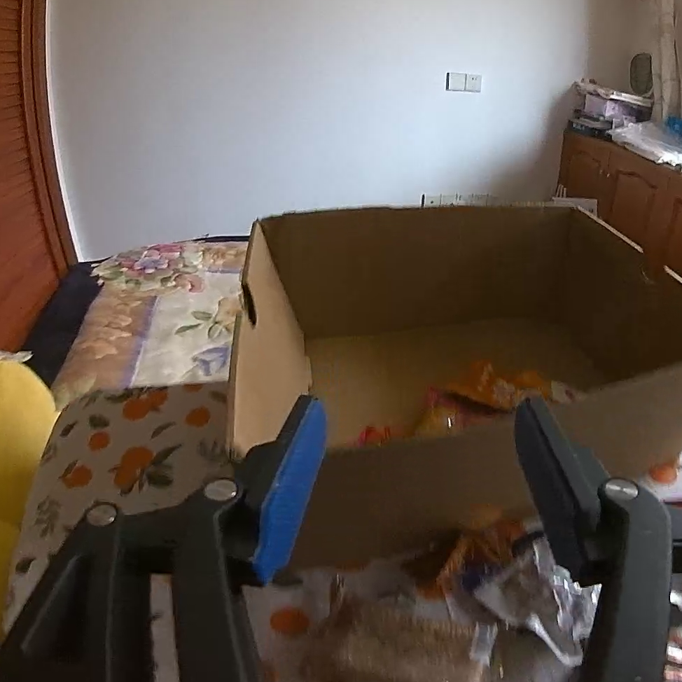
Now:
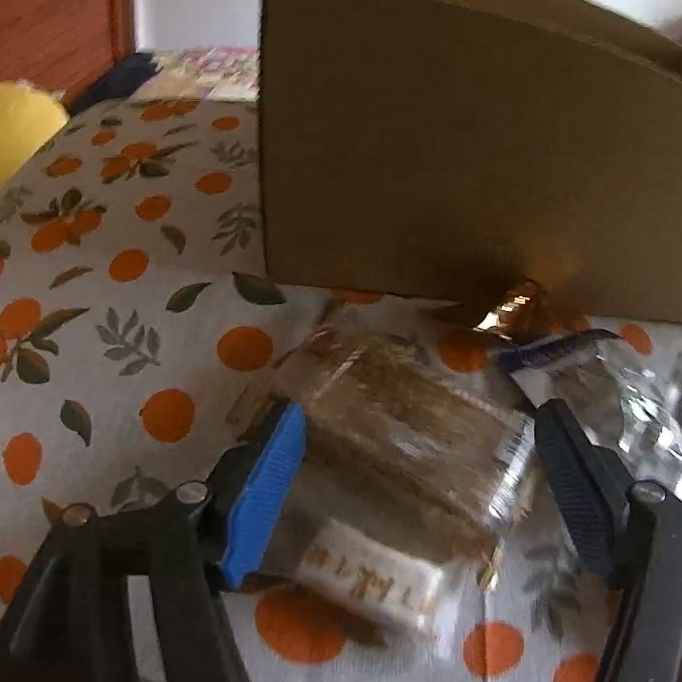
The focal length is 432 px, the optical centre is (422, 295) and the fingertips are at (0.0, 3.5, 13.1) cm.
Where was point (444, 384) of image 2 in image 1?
[426, 624]
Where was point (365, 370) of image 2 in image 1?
[374, 630]
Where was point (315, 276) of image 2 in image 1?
[320, 564]
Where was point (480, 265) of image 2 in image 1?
[432, 532]
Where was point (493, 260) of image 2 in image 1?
[443, 521]
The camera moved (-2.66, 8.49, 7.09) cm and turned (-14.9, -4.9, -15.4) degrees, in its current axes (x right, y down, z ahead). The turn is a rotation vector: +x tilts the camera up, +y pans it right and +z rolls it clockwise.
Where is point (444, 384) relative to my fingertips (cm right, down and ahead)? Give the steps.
In image 1: (426, 624)
Lens distortion: too large to triangulate
Estimated depth: about 13.9 cm
Right of the camera = (x - centre x) * depth / focal length = (444 - 422) * 13.9 / 432 = 0.7 cm
Down from the camera = (y - centre y) * depth / focal length = (384 - 295) * 13.9 / 432 = 2.9 cm
Offset = (right, down, depth) - fingertips = (0.7, 2.9, 13.9) - (0.0, 3.5, 13.1) = (0.7, -0.6, 0.8) cm
Between the fingers? maybe
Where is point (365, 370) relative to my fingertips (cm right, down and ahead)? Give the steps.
In image 1: (374, 630)
Lens distortion: too large to triangulate
Estimated depth: about 13.6 cm
Right of the camera = (x - centre x) * depth / focal length = (365 - 422) * 13.6 / 432 = -1.8 cm
Down from the camera = (y - centre y) * depth / focal length = (370 - 295) * 13.6 / 432 = 2.4 cm
Offset = (right, down, depth) - fingertips = (-1.8, 2.4, 13.6) - (0.0, 3.5, 13.1) = (-1.8, -1.1, 0.5) cm
Between the fingers? maybe
